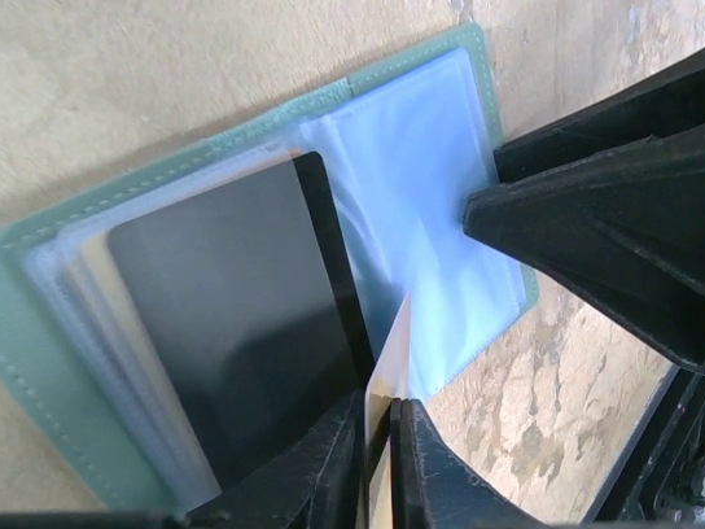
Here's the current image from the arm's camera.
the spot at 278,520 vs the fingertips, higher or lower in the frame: lower
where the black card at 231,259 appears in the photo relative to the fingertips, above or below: above
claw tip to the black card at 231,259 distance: 2.1 in
